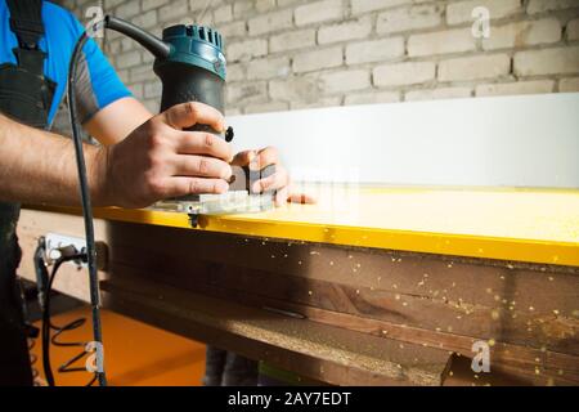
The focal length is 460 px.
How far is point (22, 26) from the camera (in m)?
0.775
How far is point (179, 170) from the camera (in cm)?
50.0
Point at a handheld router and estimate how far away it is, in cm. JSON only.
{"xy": [205, 85], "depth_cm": 54.6}
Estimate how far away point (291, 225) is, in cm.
55.8
